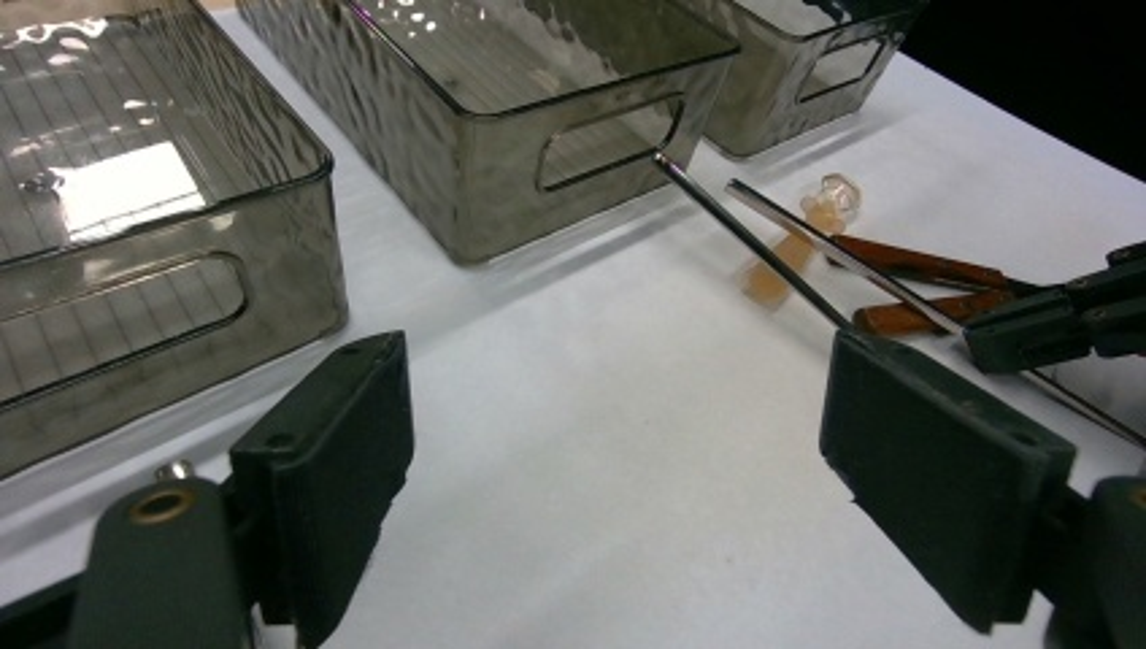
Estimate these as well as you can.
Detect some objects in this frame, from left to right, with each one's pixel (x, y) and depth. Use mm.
- gray transparent plastic bin: [168, 231]; 150 mm
- small metal screw: [179, 469]; 183 mm
- gray transparent plastic bin: [501, 125]; 206 mm
- gray transparent plastic bin: [801, 66]; 313 mm

